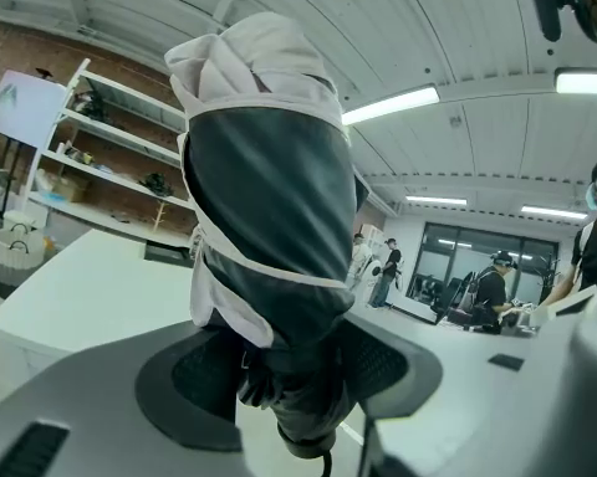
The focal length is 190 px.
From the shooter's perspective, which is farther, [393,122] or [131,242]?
[393,122]

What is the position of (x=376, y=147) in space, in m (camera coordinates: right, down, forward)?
(1.327, -1.509, 2.827)

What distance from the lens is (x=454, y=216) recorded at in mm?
4209

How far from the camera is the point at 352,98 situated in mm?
1910

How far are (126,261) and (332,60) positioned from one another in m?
2.33

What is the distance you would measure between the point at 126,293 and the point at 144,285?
0.09 m

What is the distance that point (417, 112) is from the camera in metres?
1.76

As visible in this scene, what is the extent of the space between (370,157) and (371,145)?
37.9 cm

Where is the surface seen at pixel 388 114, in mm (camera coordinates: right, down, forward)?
(1187, -1557, 1998)

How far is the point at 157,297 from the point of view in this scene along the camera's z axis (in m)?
0.47

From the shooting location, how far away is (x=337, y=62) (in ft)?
4.69

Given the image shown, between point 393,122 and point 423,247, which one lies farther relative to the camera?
point 423,247

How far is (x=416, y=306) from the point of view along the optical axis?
4.62 m

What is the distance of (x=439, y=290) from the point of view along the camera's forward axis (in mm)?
4322

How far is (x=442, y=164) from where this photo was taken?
257.4 cm

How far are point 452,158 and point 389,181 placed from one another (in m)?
1.43

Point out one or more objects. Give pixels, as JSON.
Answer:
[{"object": "folded umbrella", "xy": [270, 214]}]

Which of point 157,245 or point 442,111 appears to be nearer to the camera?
point 157,245
